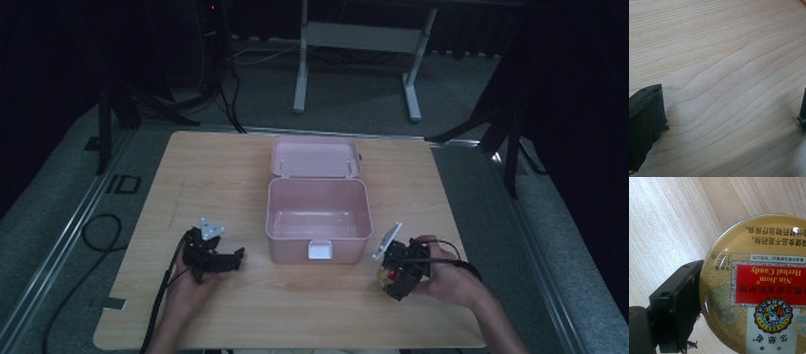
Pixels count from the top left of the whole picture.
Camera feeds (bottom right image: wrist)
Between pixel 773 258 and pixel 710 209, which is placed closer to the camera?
pixel 773 258

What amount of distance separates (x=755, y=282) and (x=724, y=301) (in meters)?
0.02

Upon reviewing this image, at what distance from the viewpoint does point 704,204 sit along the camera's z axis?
14.9 centimetres

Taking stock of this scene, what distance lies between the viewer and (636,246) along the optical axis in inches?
6.23

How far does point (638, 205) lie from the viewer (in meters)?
0.15

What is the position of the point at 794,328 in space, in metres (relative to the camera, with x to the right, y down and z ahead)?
(0.035, 0.029, 0.079)

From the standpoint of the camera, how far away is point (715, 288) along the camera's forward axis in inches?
3.25

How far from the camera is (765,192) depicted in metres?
0.14

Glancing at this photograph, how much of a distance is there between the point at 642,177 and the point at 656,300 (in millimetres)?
116

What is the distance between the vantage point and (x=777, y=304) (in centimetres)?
7.8

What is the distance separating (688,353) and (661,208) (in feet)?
0.41

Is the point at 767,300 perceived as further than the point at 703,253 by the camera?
No

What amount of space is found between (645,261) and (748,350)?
111 millimetres

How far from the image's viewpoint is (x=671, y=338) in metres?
0.07

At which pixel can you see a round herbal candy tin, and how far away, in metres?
(774,286), 0.077 metres

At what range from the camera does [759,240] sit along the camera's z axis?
0.07 m

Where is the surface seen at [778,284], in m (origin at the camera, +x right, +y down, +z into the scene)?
(0.026, 0.008, 0.077)
